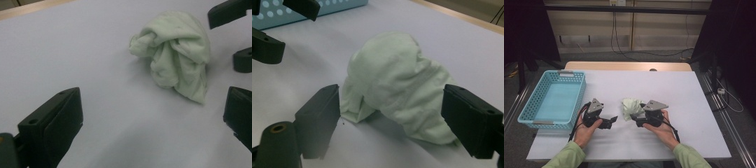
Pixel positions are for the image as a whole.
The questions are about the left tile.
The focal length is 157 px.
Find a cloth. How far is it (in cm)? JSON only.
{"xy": [175, 55], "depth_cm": 15.1}
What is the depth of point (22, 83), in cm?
17.8
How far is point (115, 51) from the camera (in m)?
0.221
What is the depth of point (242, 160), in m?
0.130
